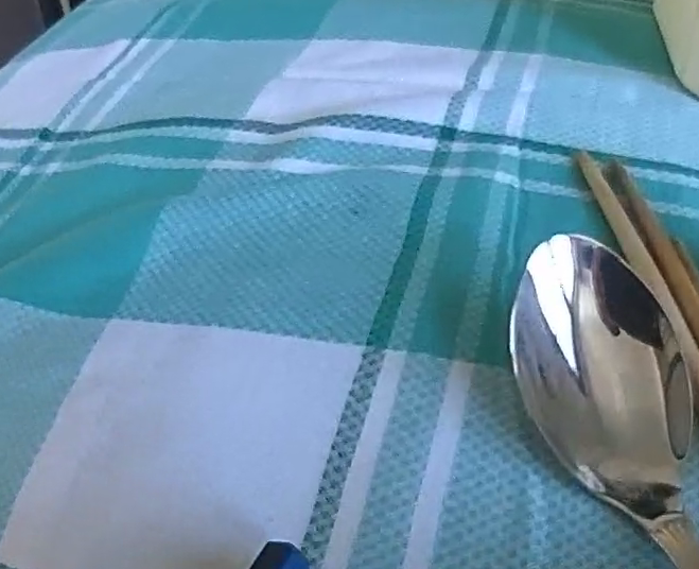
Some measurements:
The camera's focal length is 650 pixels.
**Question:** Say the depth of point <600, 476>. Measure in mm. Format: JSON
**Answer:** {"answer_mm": 123}

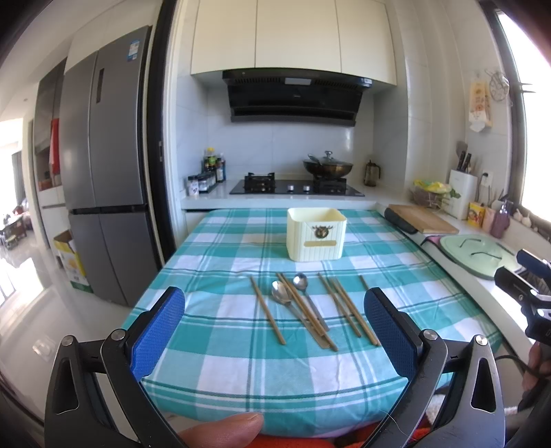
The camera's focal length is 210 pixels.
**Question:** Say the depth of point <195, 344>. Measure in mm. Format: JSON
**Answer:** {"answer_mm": 326}

